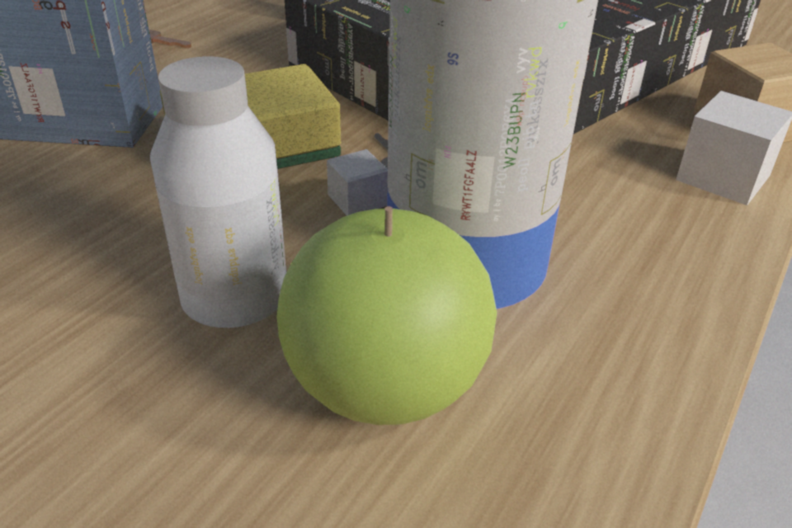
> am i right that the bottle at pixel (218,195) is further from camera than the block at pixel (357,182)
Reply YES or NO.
NO.
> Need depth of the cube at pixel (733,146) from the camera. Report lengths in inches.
15.1 inches.
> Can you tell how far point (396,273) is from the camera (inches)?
9.3 inches.
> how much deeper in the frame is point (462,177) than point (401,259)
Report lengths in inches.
1.8 inches.
